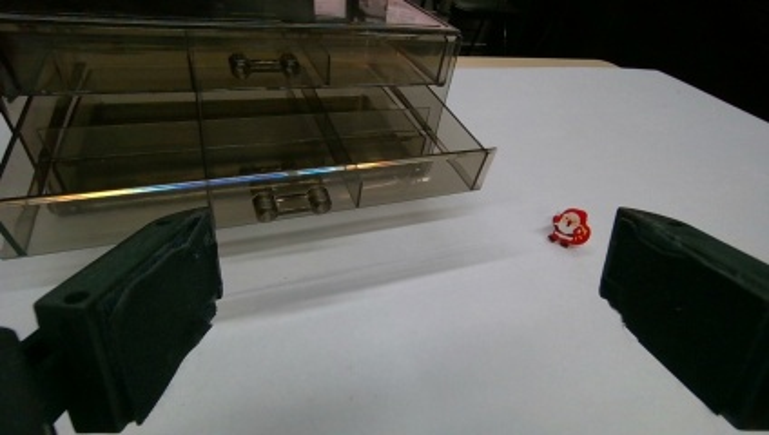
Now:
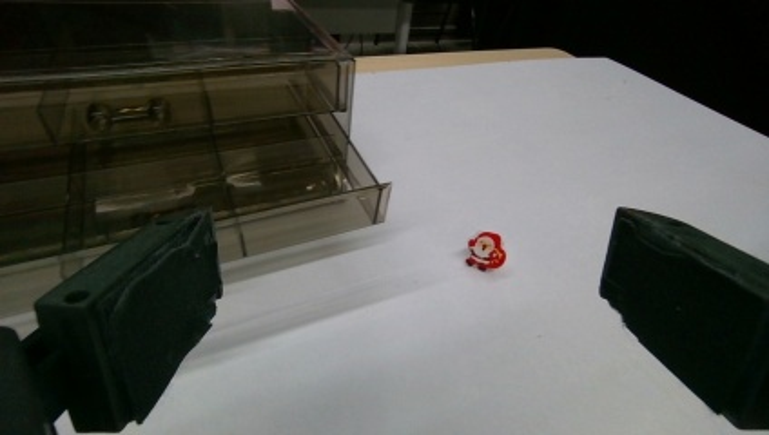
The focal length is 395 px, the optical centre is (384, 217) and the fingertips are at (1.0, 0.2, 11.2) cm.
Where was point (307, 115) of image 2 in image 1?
[400, 87]
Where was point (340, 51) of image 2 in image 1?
[446, 28]
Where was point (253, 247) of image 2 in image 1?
[365, 199]
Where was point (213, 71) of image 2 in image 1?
[330, 32]
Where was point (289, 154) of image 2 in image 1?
[382, 125]
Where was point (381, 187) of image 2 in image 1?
[487, 151]
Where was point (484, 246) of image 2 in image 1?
[569, 222]
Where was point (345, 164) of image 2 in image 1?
[435, 134]
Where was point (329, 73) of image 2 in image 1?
[435, 47]
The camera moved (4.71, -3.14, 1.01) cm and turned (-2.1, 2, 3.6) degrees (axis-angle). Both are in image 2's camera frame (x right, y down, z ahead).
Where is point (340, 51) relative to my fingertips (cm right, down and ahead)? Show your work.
Match in image 1: (446, 28)
Lens distortion: small
Without the rotation = (446, 28) rotated by (2.1, -2, -3.6) degrees = (420, 8)
Disparity in x = 420 − 340 = 80 px
Pixels from centre = 420 − 384 = 36 px
Depth = (focal length × move right − pixels from centre × move ahead) / disparity = (395 × 4.71 − 36 × 1.01) / 80 = (1860.45 − 36.36) / 80 = 1824.09 / 80 = 22.8 cm
Right of the camera = (x − centre x) × depth / focal length = (340 − 384) × 22.8 / 395 = -2.5 cm
Down from the camera = (y − centre y) × depth / focal length = (51 − 217) × 22.8 / 395 = -9.6 cm
Offset = (right, down, depth) − fingertips = (-2.5, -9.6, 22.8) − (1.0, 0.2, 11.2) = (-3.5, -9.8, 11.6) cm
Between the fingers? no
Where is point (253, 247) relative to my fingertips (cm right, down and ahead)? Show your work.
Match in image 1: (365, 199)
Lens distortion: small
Without the rotation = (365, 199) rotated by (2.1, -2, -3.6) degrees = (350, 186)
Disparity in x = 350 − 253 = 97 px
Pixels from centre = 350 − 384 = -34 px
Depth = (focal length × move right − pixels from centre × move ahead) / disparity = (395 × 4.71 − (-34) × 1.01) / 97 = (1860.45 − (-34.34)) / 97 = 1894.79 / 97 = 19.5 cm
Right of the camera = (x − centre x) × depth / focal length = (253 − 384) × 19.5 / 395 = -6.5 cm
Down from the camera = (y − centre y) × depth / focal length = (247 − 217) × 19.5 / 395 = 1.5 cm
Offset = (right, down, depth) − fingertips = (-6.5, 1.5, 19.5) − (1.0, 0.2, 11.2) = (-7.5, 1.3, 8.3) cm
Between the fingers? no
